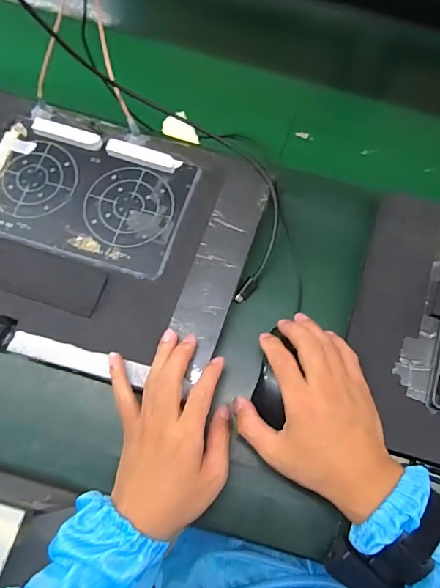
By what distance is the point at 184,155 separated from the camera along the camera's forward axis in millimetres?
462

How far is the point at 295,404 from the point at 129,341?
0.549 feet

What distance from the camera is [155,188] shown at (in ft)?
1.473

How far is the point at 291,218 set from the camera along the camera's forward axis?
0.467 metres

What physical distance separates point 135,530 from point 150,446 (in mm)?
65

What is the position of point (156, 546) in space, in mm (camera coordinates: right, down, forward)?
(-50, 204, 317)

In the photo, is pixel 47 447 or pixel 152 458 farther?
pixel 47 447

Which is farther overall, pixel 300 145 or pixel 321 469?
pixel 300 145

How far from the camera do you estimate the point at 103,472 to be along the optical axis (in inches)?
15.30

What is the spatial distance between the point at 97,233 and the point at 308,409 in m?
0.270

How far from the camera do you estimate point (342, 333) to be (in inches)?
16.03

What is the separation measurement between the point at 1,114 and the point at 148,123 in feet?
0.495

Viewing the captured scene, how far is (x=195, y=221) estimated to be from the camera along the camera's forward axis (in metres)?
0.437

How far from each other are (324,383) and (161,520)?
174 mm

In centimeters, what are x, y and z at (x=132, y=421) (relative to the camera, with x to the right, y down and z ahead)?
(-7.6, 11.5, 36.6)

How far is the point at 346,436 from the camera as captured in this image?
0.317 m

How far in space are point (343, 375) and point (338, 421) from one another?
44mm

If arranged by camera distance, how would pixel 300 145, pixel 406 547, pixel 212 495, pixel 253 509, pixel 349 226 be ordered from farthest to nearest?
pixel 300 145 → pixel 349 226 → pixel 253 509 → pixel 212 495 → pixel 406 547

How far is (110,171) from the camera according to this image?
0.457m

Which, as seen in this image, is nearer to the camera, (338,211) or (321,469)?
(321,469)

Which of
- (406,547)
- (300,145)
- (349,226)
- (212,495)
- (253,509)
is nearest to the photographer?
(406,547)

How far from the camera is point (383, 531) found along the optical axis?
0.932ft

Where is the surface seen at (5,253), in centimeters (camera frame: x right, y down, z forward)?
(-20.5, -3.6, 43.3)
